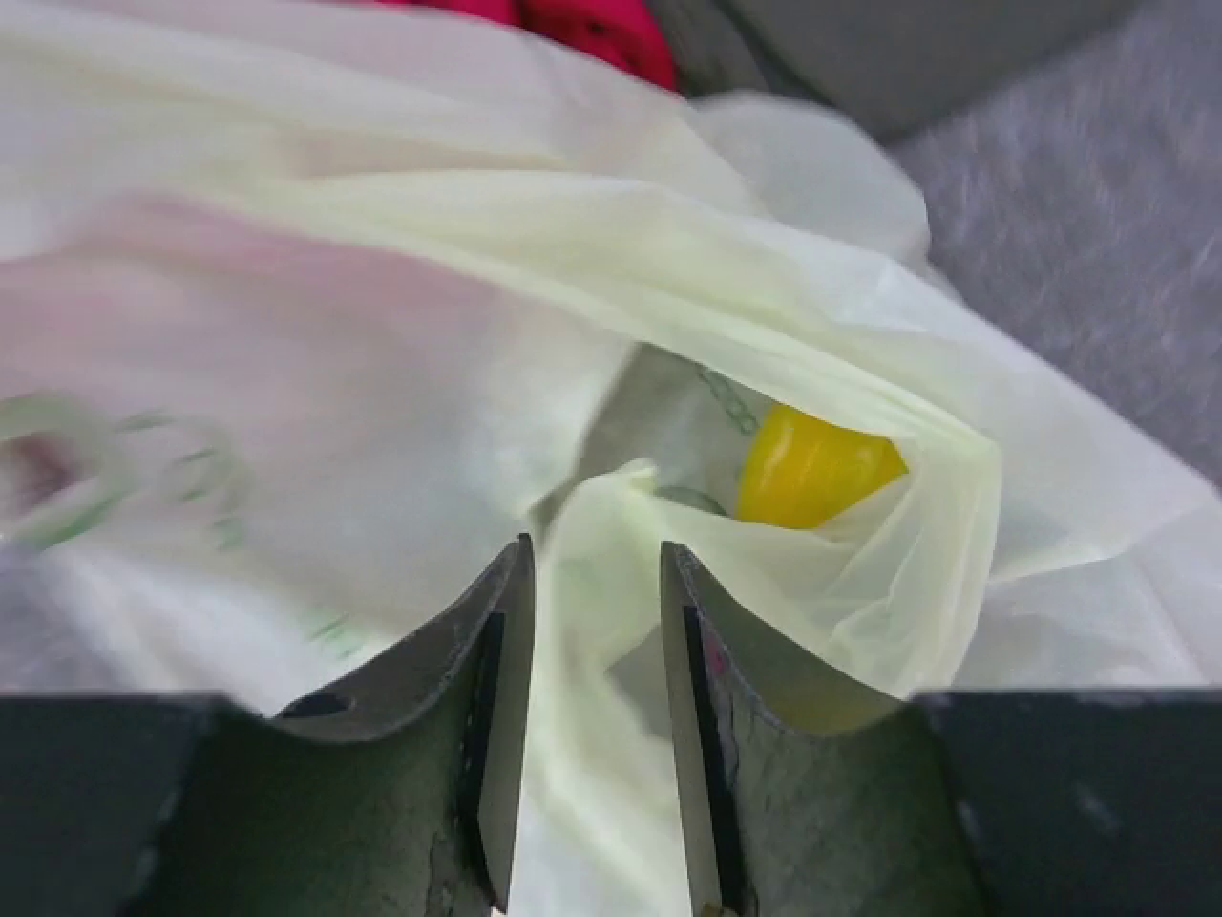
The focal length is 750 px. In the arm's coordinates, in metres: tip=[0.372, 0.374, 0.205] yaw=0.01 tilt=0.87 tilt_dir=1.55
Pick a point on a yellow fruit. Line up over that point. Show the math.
Yellow fruit: pixel (808, 469)
Spot straight below the gripper: (593, 528)
Offset right in the image ≈ 0.077 m
Offset up in the image ≈ 0.017 m
Image right, in the arm's axes = (cos(yaw), sin(yaw)) = (cos(0.01), sin(0.01)) = (1.000, 0.010)
Image up, in the arm's axes = (-sin(yaw), cos(yaw)) = (-0.010, 1.000)
Move = offset right × image right + offset up × image up = 0.077 × (1.000, 0.010) + 0.017 × (-0.010, 1.000) = (0.077, 0.018) m
Target = tip + move = (0.372, 0.374) + (0.077, 0.018) = (0.449, 0.392) m
Length of the move = √(0.077² + 0.018²) = 0.079 m
Lined up already (within 0.02 m)? 0.079 ≥ 0.02, so no
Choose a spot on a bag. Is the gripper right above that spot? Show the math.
Bag: pixel (736, 237)
Spot straight below the gripper: (593, 528)
Offset right in the image ≈ 0.033 m
Offset up in the image ≈ 0.072 m
Image right, in the arm's axes = (cos(yaw), sin(yaw)) = (cos(0.01), sin(0.01)) = (1.000, 0.010)
Image up, in the arm's axes = (-sin(yaw), cos(yaw)) = (-0.010, 1.000)
Move = offset right × image right + offset up × image up = 0.033 × (1.000, 0.010) + 0.072 × (-0.010, 1.000) = (0.032, 0.072) m
Target = tip + move = (0.372, 0.374) + (0.032, 0.072) = (0.404, 0.446) m
Length of the move = √(0.032² + 0.072²) = 0.079 m
Lined up (within 0.02 m)? 0.079 ≥ 0.02, so no
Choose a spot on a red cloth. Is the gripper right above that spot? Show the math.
Red cloth: pixel (617, 33)
Spot straight below the gripper: (593, 528)
Offset right in the image ≈ 0.012 m
Offset up in the image ≈ 0.183 m
Image right, in the arm's axes = (cos(yaw), sin(yaw)) = (cos(0.01), sin(0.01)) = (1.000, 0.010)
Image up, in the arm's axes = (-sin(yaw), cos(yaw)) = (-0.010, 1.000)
Move = offset right × image right + offset up × image up = 0.012 × (1.000, 0.010) + 0.183 × (-0.010, 1.000) = (0.010, 0.183) m
Target = tip + move = (0.372, 0.374) + (0.010, 0.183) = (0.382, 0.557) m
Length of the move = √(0.010² + 0.183²) = 0.183 m
Lined up (within 0.02 m)? 0.183 ≥ 0.02, so no
